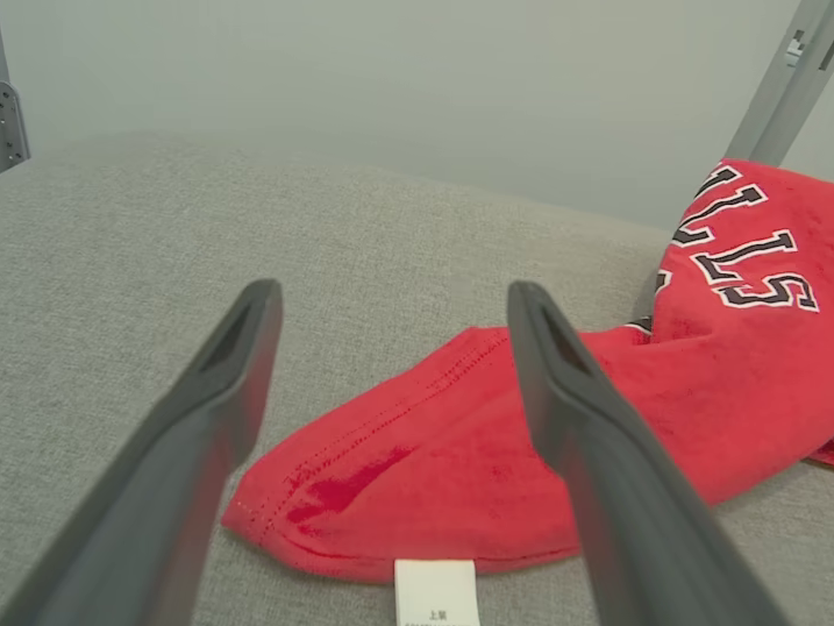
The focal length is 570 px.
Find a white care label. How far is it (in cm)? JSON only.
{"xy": [439, 616], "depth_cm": 17.3}
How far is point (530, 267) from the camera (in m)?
0.349
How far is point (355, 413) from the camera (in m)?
0.224
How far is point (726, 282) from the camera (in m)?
0.276
